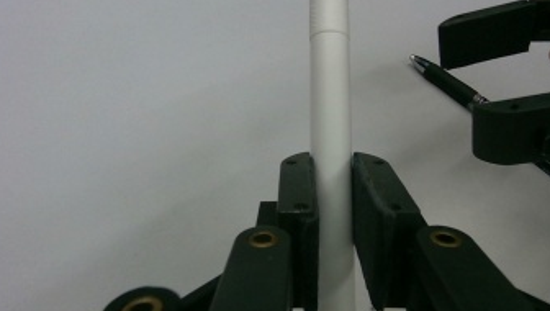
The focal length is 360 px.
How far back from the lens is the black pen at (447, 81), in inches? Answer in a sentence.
From the viewpoint of this photo, the black pen at (447, 81) is 9.4 inches away.

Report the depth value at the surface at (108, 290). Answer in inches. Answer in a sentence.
From where the picture was taken, the surface at (108, 290) is about 6.0 inches away.

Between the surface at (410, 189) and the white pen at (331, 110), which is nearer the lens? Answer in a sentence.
Between the white pen at (331, 110) and the surface at (410, 189), the one more in the foreground is the white pen at (331, 110).

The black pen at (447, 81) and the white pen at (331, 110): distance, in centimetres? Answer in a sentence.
The vector from the black pen at (447, 81) to the white pen at (331, 110) has a length of 18.7 centimetres.

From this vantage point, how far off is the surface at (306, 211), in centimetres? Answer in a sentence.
The range from the camera to the surface at (306, 211) is 6.9 centimetres.

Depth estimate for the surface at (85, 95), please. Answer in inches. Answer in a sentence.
The surface at (85, 95) is at a depth of 8.5 inches.

